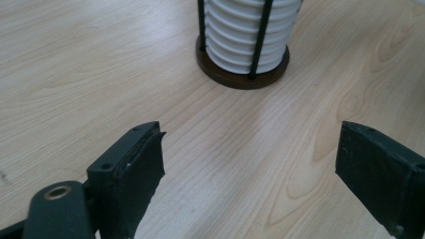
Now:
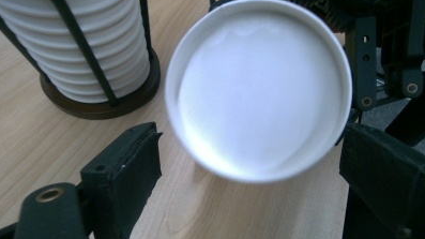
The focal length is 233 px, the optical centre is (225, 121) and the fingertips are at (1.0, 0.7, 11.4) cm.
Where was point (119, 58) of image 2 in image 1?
[277, 36]
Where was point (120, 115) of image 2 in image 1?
[252, 88]
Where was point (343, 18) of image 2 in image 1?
out of view
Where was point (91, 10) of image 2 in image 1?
out of view
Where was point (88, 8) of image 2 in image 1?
out of view
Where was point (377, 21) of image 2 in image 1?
out of view
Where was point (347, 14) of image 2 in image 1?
out of view
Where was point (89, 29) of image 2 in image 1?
[277, 4]
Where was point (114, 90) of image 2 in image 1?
[258, 65]
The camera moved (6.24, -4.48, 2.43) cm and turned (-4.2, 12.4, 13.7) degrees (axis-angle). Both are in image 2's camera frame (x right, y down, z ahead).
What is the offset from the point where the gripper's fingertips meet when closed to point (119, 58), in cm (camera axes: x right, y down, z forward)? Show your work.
Match in image 1: (277, 36)
Lens distortion: small
Without the rotation = (277, 36) rotated by (4.2, -12.4, -13.7) degrees = (203, 14)
Disparity in x = 203 − 119 = 84 px
Pixels from centre = 203 − 225 = -22 px
Depth = (focal length × move right − pixels from centre × move ahead) ÷ disparity = (233 × 6.24 − (-22) × 2.43) ÷ 84 = (1453.92 − (-53.46)) ÷ 84 = 1507.38 ÷ 84 = 17.9 cm
Right of the camera = (x − centre x) × depth ÷ focal length = (119 − 225) × 17.9 ÷ 233 = -8.1 cm
Down from the camera = (y − centre y) × depth ÷ focal length = (58 − 121) × 17.9 ÷ 233 = -4.8 cm
Offset = (right, down, depth) − fingertips = (-8.1, -4.8, 17.9) − (1.0, 0.7, 11.4) = (-9.1, -5.5, 6.5) cm
Between the fingers? no
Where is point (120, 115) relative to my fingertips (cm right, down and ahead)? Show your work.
Match in image 1: (252, 88)
Lens distortion: small
Without the rotation = (252, 88) rotated by (4.2, -12.4, -13.7) degrees = (191, 71)
Disparity in x = 191 − 120 = 71 px
Pixels from centre = 191 − 225 = -34 px
Depth = (focal length × move right − pixels from centre × move ahead) ÷ disparity = (233 × 6.24 − (-34) × 2.43) ÷ 71 = (1453.92 − (-82.62)) ÷ 71 = 1536.54 ÷ 71 = 21.6 cm
Right of the camera = (x − centre x) × depth ÷ focal length = (120 − 225) × 21.6 ÷ 233 = -9.7 cm
Down from the camera = (y − centre y) × depth ÷ focal length = (115 − 121) × 21.6 ÷ 233 = -0.6 cm
Offset = (right, down, depth) − fingertips = (-9.7, -0.6, 21.6) − (1.0, 0.7, 11.4) = (-10.7, -1.3, 10.2) cm
Between the fingers? no
